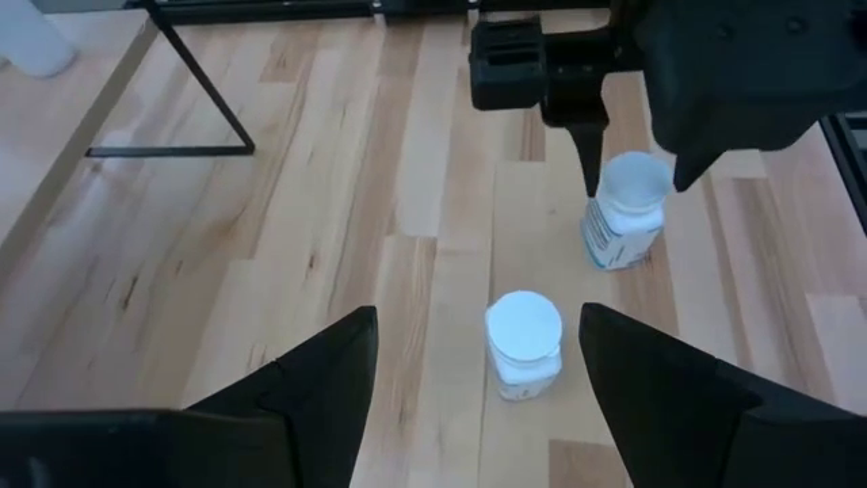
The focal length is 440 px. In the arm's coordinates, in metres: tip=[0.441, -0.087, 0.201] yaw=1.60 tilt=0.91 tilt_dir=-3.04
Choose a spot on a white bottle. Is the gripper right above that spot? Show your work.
White bottle: pixel (522, 319)
Where the gripper would land: (482, 445)
Offset right in the image ≈ 0.024 m
Offset up in the image ≈ 0.051 m
Image right, in the arm's axes = (cos(yaw), sin(yaw)) = (cos(1.60), sin(1.60)) = (-0.029, 1.000)
Image up, in the arm's axes = (-sin(yaw), cos(yaw)) = (-1.000, -0.029)
Move = offset right × image right + offset up × image up = 0.024 × (-0.029, 1.000) + 0.051 × (-1.000, -0.029) = (-0.052, 0.023) m
New position = tip + move = (0.441, -0.087) + (-0.052, 0.023) = (0.389, -0.064) m
Distance to move = √((-0.052)² + 0.023²) = 0.057 m
Lined up (within 0.02 m)? 0.057 ≥ 0.02, so no
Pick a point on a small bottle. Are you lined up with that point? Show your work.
Small bottle: pixel (625, 216)
Where the gripper would land: (482, 445)
Offset right in the image ≈ 0.098 m
Offset up in the image ≈ 0.125 m
Image right, in the arm's axes = (cos(yaw), sin(yaw)) = (cos(1.60), sin(1.60)) = (-0.029, 1.000)
Image up, in the arm's axes = (-sin(yaw), cos(yaw)) = (-1.000, -0.029)
Move = offset right × image right + offset up × image up = 0.098 × (-0.029, 1.000) + 0.125 × (-1.000, -0.029) = (-0.128, 0.094) m
New position = tip + move = (0.441, -0.087) + (-0.128, 0.094) = (0.313, 0.007) m
Distance to move = √((-0.128)² + 0.094²) = 0.159 m
Lined up (within 0.02 m)? 0.159 ≥ 0.02, so no
